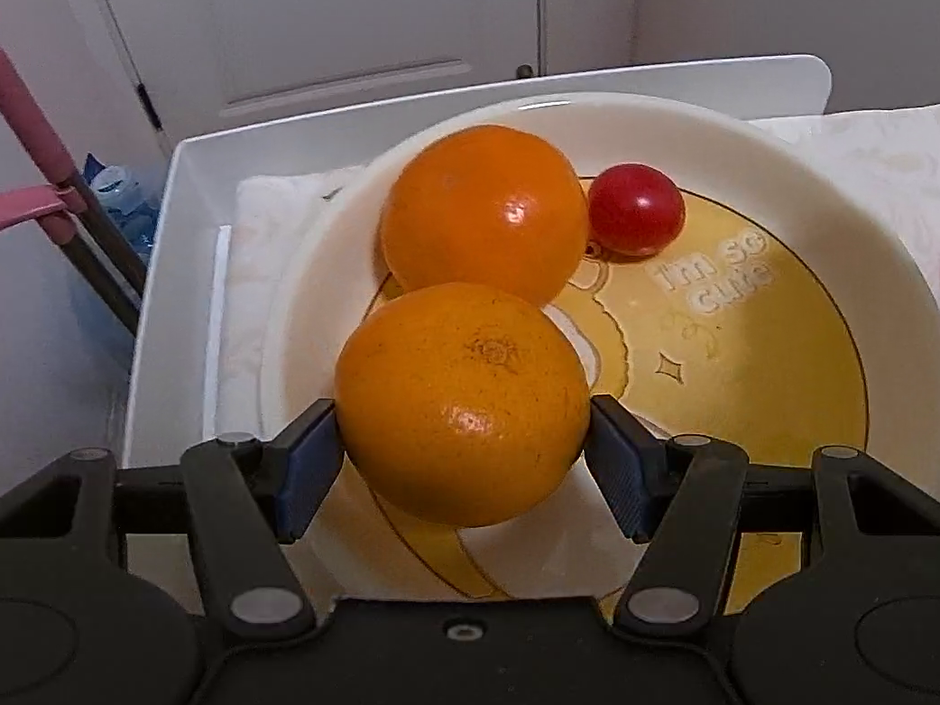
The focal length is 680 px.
width across the large orange at (462, 397) (millimeters) = 52
range to the large orange at (462, 397) (millimeters) = 126
the large orange at (462, 397) → the bowl at (787, 328) length (millimeters) = 131
